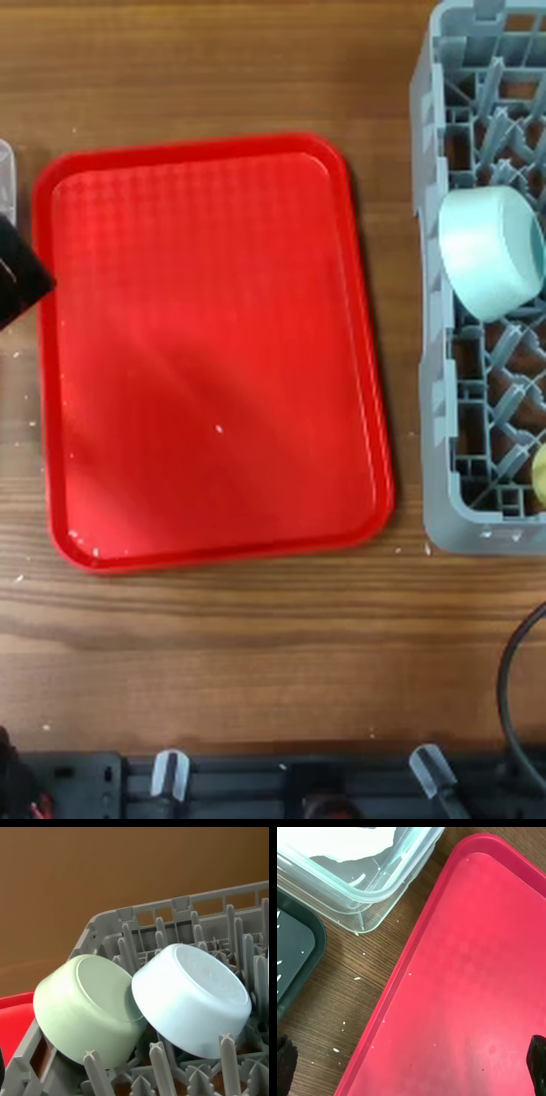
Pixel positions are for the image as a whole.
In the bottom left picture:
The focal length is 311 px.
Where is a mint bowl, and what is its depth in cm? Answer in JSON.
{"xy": [87, 1007], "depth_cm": 26.4}
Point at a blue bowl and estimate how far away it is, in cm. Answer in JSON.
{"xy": [196, 998], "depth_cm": 25.5}
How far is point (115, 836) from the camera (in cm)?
56.0
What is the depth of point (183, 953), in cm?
29.5
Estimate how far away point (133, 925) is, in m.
0.53
